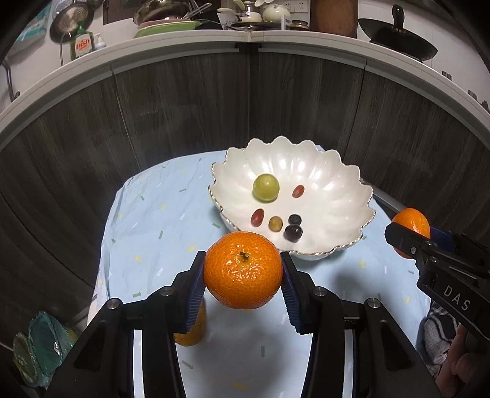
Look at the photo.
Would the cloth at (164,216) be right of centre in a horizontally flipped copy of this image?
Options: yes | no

yes

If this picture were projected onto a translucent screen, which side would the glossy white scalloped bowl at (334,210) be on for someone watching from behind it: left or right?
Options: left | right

left

